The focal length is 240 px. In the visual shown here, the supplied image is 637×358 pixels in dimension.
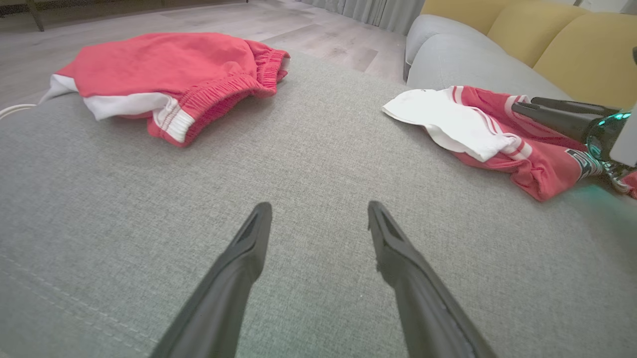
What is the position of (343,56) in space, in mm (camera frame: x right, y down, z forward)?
(177, -975, 1757)

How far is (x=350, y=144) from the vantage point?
227 mm

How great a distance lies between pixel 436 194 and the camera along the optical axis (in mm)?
201

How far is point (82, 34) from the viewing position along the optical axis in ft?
3.742

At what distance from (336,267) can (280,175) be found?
8.0 centimetres

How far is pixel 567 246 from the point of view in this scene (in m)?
0.188

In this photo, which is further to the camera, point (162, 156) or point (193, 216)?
point (162, 156)

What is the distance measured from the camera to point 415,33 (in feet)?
5.957

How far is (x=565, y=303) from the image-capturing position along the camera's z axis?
15.6 cm

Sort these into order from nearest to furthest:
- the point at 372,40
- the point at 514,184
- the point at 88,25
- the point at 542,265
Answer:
the point at 542,265 → the point at 514,184 → the point at 88,25 → the point at 372,40

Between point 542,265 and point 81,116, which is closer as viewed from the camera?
point 542,265

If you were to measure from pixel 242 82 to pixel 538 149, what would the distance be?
0.274m

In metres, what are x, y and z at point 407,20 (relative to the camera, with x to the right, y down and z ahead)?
(1.102, -2.107, 2.954)

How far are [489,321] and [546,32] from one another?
1.837 m

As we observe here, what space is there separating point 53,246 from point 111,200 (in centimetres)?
3.9

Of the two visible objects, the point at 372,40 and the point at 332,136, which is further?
the point at 372,40

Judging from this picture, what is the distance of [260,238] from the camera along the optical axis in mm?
88

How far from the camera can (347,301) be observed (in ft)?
0.454

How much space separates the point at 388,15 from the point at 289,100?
355.1 cm

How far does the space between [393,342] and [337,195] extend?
0.325 ft

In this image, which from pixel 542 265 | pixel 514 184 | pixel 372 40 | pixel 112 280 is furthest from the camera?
pixel 372 40

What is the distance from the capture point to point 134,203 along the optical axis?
15.5 centimetres

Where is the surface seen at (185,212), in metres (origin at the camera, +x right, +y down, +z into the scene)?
(-0.086, 0.014, 0.156)
